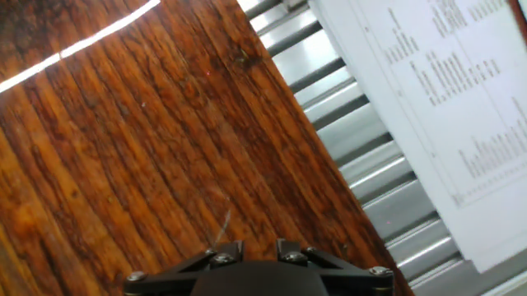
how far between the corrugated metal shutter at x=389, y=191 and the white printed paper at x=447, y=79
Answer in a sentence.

My estimate is 11.0 cm.

